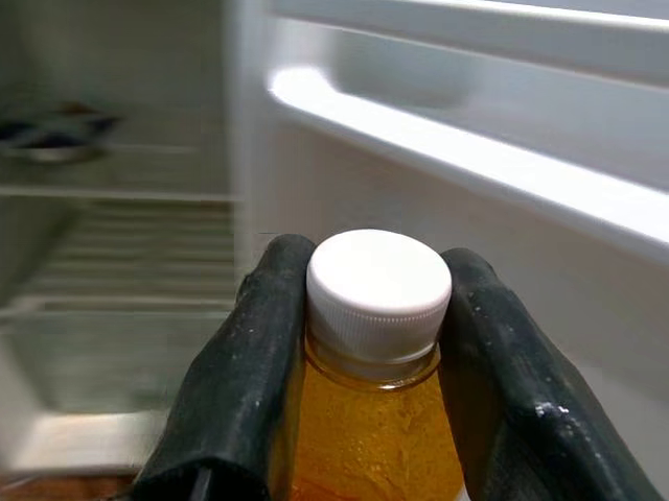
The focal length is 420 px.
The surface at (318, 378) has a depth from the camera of 8.1 centimetres.
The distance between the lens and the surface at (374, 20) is 13.9 centimetres.
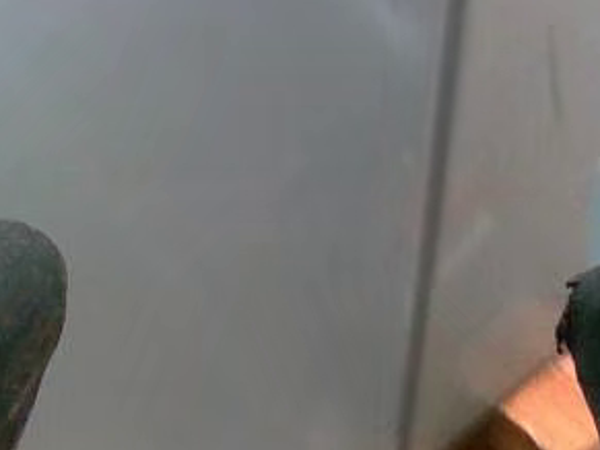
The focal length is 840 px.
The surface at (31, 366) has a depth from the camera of 8.9 centimetres.
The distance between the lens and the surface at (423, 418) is 80.8 centimetres.
